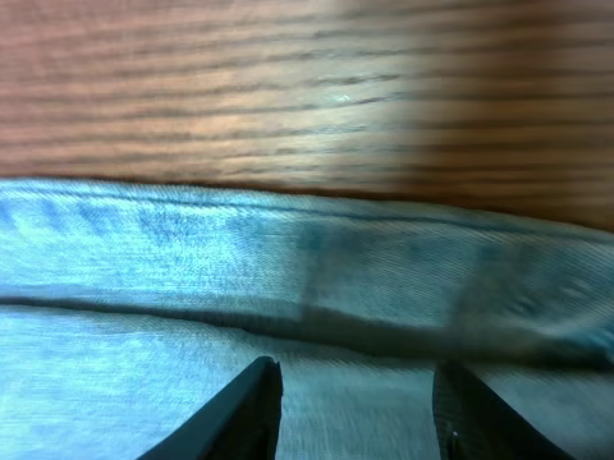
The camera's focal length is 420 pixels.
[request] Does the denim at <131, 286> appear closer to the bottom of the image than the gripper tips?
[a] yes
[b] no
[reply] b
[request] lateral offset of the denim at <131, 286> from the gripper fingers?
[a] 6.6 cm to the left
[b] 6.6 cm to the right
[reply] a
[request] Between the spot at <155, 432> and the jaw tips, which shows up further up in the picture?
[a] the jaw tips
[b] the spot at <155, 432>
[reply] a
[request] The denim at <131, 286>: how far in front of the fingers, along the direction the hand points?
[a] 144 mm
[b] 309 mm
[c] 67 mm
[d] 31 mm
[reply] d
